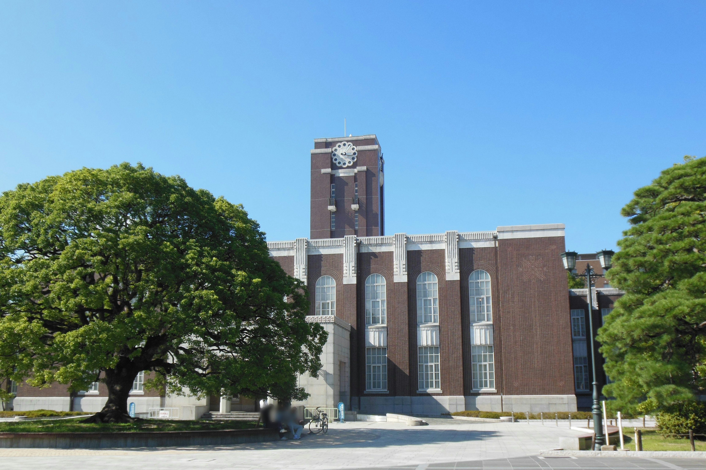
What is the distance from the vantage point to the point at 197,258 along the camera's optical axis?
21375mm

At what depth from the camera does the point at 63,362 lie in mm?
19422

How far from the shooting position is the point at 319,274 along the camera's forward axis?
42.5 m

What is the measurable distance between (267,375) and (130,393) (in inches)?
930

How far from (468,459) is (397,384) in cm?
2325

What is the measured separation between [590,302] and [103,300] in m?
15.9

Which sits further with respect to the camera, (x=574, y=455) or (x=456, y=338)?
(x=456, y=338)

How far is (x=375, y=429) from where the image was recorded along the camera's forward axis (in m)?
27.4

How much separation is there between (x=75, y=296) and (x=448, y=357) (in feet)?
84.9

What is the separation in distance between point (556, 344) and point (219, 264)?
25.3 meters

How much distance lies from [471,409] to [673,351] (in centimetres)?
2013

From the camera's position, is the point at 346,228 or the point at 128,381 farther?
the point at 346,228

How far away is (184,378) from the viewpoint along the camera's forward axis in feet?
66.7

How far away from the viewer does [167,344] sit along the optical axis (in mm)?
22000

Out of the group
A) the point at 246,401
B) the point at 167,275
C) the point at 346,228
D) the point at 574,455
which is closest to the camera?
the point at 574,455

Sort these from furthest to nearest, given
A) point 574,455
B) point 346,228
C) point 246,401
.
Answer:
point 346,228, point 246,401, point 574,455

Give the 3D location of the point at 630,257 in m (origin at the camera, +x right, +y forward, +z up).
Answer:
(10.31, 21.81, -0.82)

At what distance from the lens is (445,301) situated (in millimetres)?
40500

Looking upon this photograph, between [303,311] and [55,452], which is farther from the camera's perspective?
[303,311]

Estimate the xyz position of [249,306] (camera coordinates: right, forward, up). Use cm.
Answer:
(-399, 2262, -275)

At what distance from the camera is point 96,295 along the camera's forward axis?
19.7 m

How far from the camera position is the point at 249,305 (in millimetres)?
22594

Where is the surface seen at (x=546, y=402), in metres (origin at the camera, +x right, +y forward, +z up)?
(12.33, 37.47, -10.72)
